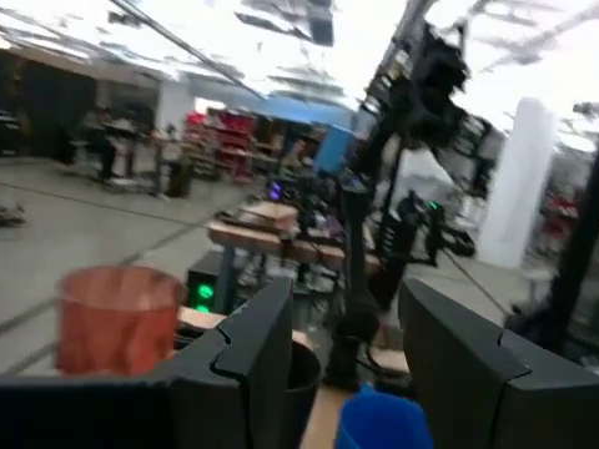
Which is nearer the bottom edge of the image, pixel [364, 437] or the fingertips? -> Pixel [364, 437]
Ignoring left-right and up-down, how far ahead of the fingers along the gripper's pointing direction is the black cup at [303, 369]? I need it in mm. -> 160 mm
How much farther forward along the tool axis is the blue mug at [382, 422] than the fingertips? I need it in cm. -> 16.5 cm
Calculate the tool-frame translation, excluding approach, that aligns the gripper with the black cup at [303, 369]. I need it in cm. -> 2.0 cm to the left, 15.4 cm down
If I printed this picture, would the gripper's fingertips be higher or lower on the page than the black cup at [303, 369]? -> Higher
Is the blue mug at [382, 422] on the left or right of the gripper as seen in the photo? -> Right
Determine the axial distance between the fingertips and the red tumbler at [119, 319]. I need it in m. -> 0.135 m
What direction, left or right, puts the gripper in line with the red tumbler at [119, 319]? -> Left
